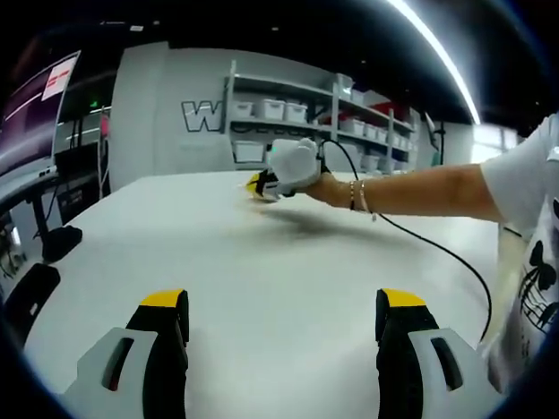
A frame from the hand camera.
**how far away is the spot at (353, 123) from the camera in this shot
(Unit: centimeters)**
263.4

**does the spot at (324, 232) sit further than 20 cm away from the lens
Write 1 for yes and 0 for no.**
1

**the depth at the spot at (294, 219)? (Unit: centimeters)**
36.2

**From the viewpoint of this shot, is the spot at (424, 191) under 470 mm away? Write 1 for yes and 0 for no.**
1

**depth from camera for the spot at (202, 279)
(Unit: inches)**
7.0

